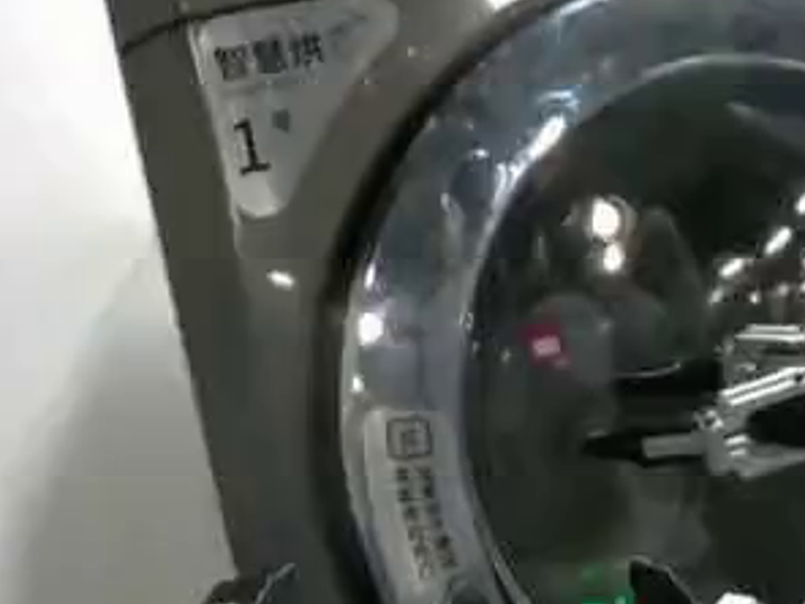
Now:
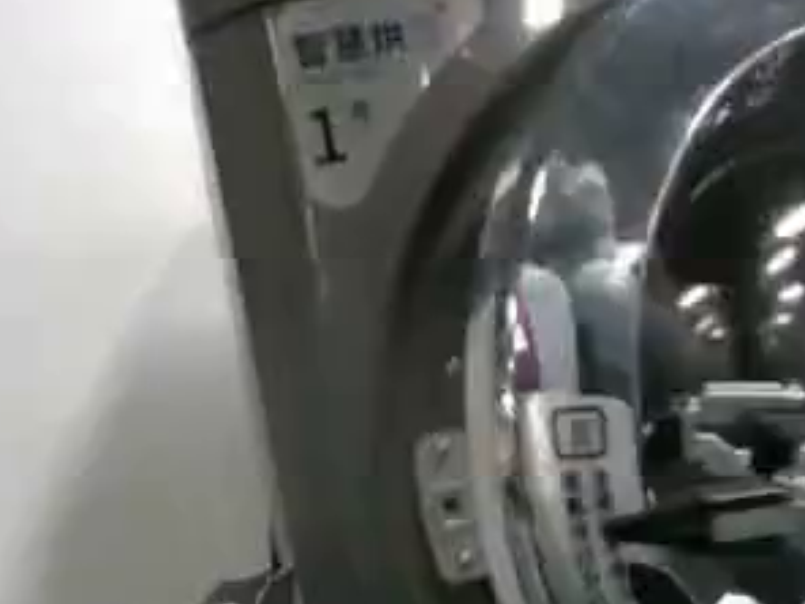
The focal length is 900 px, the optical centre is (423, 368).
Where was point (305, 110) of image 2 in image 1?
[229, 121]
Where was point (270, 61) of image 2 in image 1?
[194, 75]
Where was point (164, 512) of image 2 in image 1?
[135, 508]
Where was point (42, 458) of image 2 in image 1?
[12, 459]
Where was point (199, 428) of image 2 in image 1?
[167, 425]
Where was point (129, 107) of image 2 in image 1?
[88, 109]
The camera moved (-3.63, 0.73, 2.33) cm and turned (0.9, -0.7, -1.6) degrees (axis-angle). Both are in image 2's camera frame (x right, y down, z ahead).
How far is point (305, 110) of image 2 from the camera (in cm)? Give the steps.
In image 1: (229, 121)
Lens distortion: small
With the camera's turn undone = (229, 121) rotated by (-0.9, 0.7, 1.6) degrees = (248, 132)
Shift in x = 248 - 305 = -57 px
Pixels from centre = 248 - 423 = -175 px
Depth = (focal length · move right - pixels from centre · move ahead) / shift = (900 · (-3.63) - (-175) · 2.33) / (-57) = (-3267 - (-407.75)) / (-57) = -2859.25 / (-57) = 50.2 cm
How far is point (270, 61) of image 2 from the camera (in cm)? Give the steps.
In image 1: (194, 75)
Lens distortion: small
With the camera's turn undone = (194, 75) rotated by (-0.9, 0.7, 1.6) degrees = (215, 85)
Shift in x = 215 - 270 = -55 px
Pixels from centre = 215 - 423 = -208 px
Depth = (focal length · move right - pixels from centre · move ahead) / shift = (900 · (-3.63) - (-208) · 2.33) / (-55) = (-3267 - (-484.64)) / (-55) = -2782.36 / (-55) = 50.6 cm
